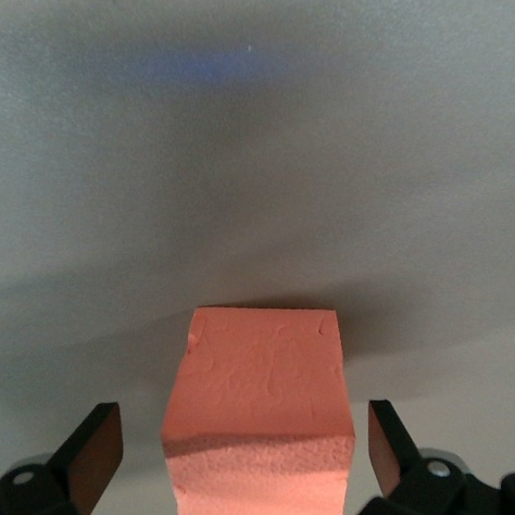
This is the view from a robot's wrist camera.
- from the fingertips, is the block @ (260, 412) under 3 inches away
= yes
